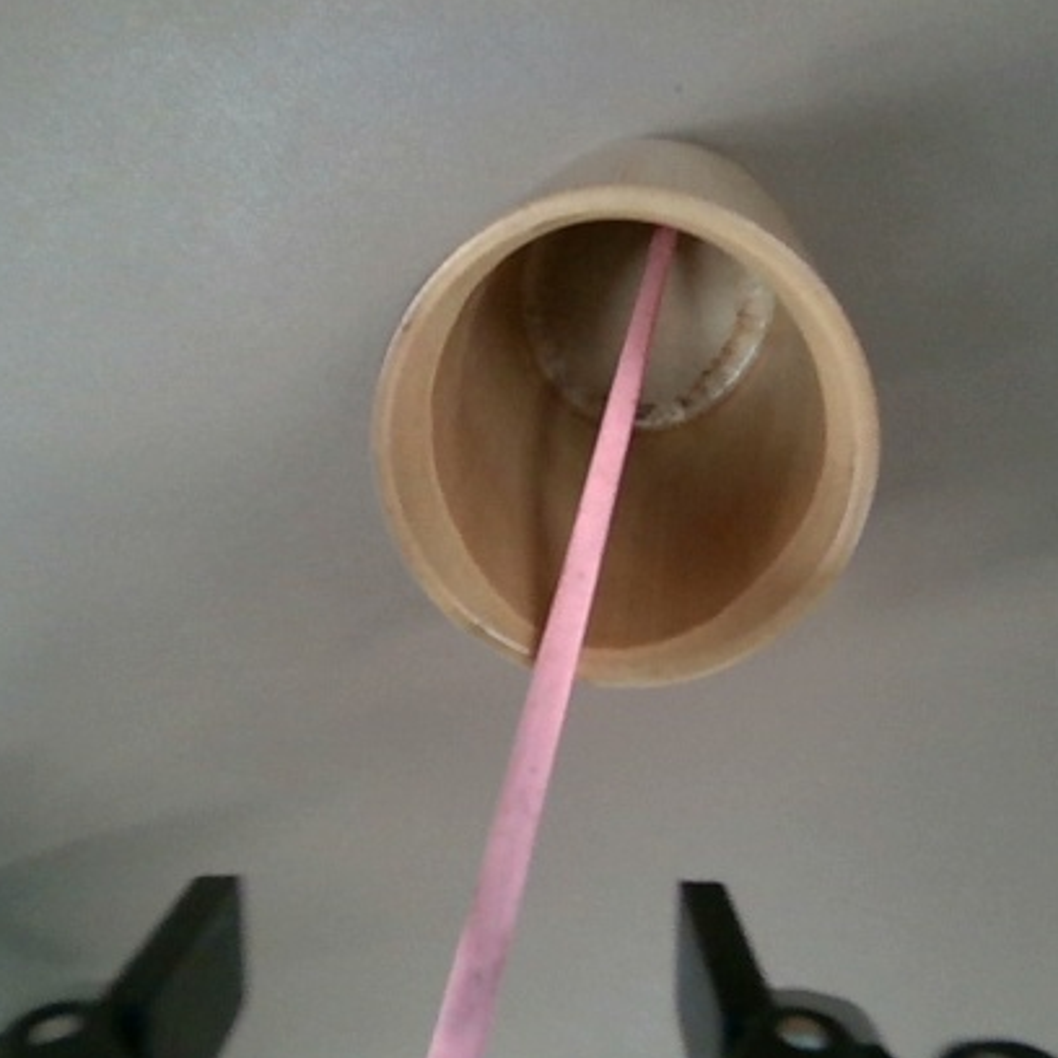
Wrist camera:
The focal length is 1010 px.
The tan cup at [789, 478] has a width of 8.2 cm.
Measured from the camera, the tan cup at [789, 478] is 18.8 cm away.
